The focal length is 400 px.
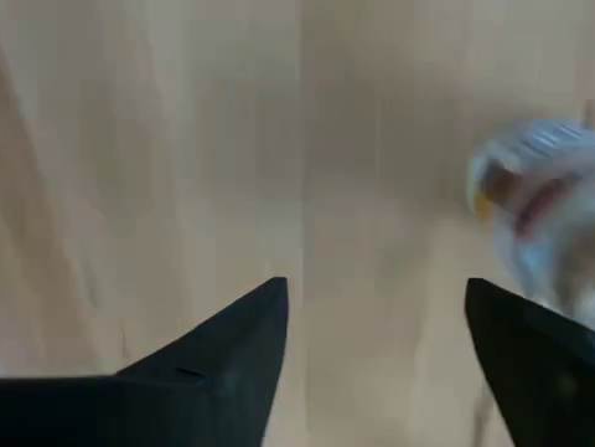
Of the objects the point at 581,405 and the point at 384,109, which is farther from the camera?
the point at 384,109

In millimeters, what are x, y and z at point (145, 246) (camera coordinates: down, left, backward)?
(9, 56, -157)

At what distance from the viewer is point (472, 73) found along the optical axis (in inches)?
4.43

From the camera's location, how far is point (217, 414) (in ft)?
0.207

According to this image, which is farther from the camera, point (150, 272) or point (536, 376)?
point (150, 272)

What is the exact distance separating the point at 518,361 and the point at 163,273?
129 mm

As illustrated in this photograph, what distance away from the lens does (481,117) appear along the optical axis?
0.385 ft

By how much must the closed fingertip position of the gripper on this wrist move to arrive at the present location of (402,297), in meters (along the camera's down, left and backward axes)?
(0.010, -0.017, -0.045)

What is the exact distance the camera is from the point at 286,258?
15.1 cm

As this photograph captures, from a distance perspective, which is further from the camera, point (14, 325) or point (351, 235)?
point (14, 325)

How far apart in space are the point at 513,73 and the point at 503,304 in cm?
7.0

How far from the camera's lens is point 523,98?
0.113 metres

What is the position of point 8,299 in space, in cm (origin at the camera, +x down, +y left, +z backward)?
(3.1, 11.8, -17.9)

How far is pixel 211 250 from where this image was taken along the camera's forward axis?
0.504 ft

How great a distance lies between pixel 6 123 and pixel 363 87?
0.381 ft

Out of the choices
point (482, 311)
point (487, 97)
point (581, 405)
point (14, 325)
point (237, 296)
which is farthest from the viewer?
point (14, 325)

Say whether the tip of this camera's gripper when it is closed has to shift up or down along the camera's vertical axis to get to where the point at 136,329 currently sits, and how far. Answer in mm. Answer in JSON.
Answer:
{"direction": "down", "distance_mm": 26}

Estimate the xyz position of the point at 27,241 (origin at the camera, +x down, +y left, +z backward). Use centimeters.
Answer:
(0.7, 10.1, -16.3)

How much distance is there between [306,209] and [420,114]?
49 millimetres

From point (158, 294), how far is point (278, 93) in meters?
0.094

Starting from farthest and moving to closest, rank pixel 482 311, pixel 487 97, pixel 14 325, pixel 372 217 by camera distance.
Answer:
pixel 14 325, pixel 372 217, pixel 487 97, pixel 482 311

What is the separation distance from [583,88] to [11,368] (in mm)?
255

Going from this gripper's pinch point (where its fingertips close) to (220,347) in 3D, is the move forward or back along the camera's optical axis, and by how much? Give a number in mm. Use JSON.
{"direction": "back", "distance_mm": 38}

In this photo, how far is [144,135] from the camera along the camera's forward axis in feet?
0.447

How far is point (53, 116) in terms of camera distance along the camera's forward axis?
0.452 ft

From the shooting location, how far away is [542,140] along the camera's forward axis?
113 mm

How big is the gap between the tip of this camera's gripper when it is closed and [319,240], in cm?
4.3
